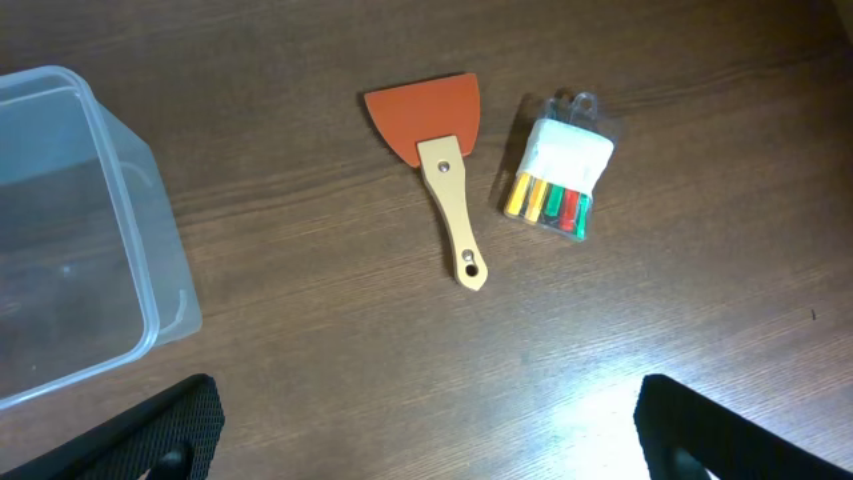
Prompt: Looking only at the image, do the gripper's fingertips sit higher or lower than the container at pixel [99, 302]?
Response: Lower

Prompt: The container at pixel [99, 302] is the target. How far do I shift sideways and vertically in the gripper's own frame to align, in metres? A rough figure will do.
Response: 0.25 m left, 0.11 m down

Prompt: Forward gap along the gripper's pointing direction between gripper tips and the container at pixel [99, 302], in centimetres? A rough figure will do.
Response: Around 21 cm

